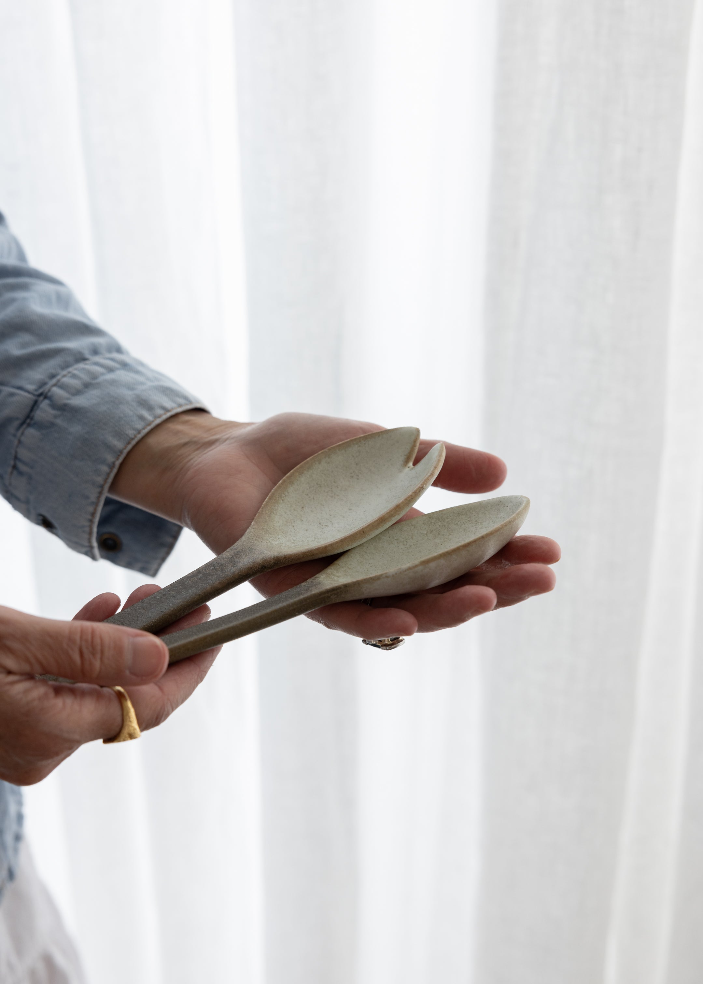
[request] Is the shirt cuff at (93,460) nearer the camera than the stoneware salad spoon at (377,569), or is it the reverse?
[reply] It's the stoneware salad spoon.
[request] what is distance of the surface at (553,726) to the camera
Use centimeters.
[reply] Its depth is about 67.7 cm.
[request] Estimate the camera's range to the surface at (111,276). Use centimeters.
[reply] The camera is 66.4 cm from the surface at (111,276).
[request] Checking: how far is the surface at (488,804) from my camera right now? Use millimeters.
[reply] Maybe 705 mm.
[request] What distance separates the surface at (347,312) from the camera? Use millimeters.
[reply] I'd say 642 mm.
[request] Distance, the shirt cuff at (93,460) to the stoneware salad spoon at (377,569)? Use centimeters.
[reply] Estimated: 15.7 cm.
